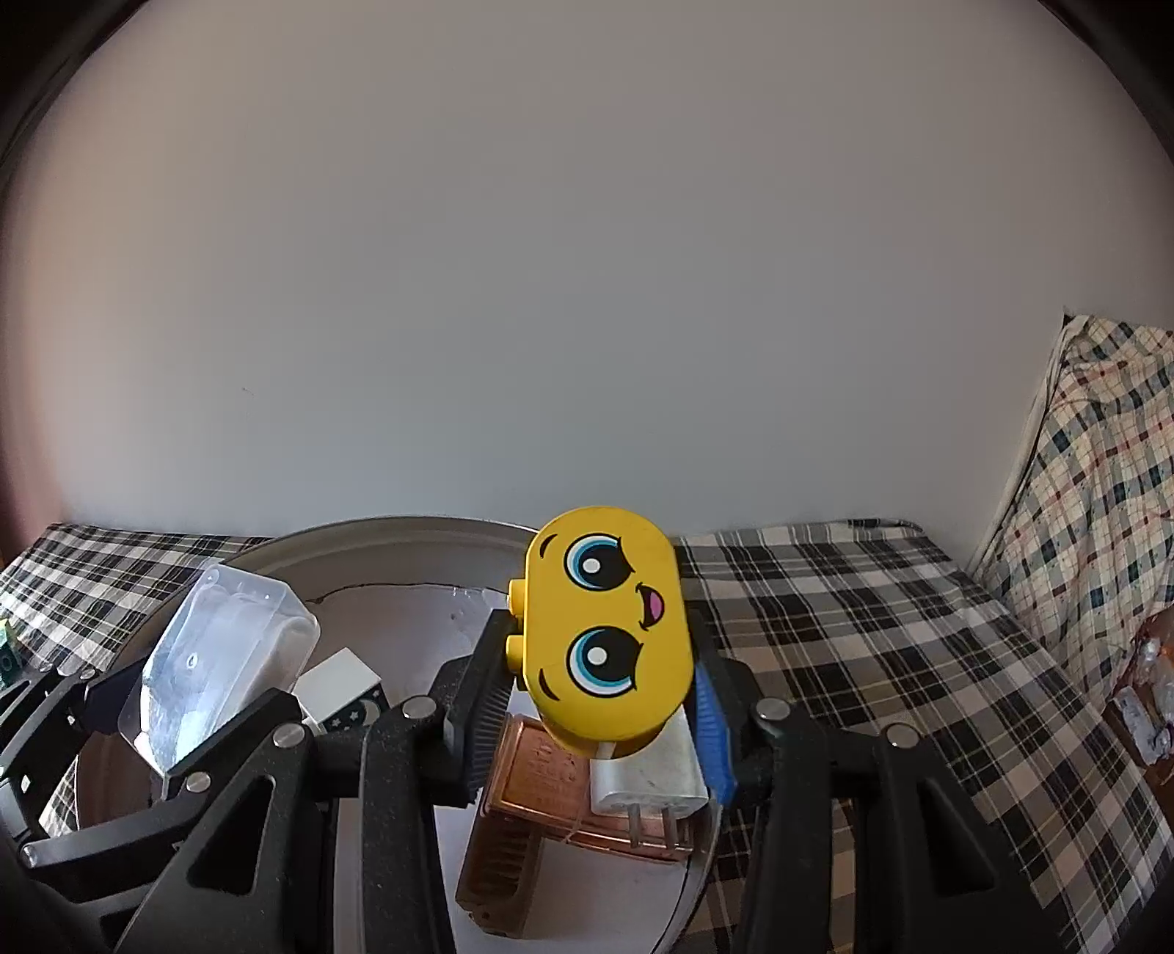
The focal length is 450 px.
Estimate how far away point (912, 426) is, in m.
0.344
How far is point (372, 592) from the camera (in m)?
0.251
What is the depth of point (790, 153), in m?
0.234
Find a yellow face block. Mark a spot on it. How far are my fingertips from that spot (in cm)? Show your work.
Where the fingertips would meet: at (594, 629), depth ≈ 12.9 cm
Yellow face block: at (601, 654), depth ≈ 9.5 cm
Forward = object depth - fingertip depth = 9.5 - 12.9 = -3.4 cm
Right of the fingertips ≈ 0.1 cm
Down from the fingertips ≈ -0.4 cm
Straight-line distance = √(forward² + right² + down²) = √((-3.4)² + 0.1² + (-0.4)²) = 3.4 cm
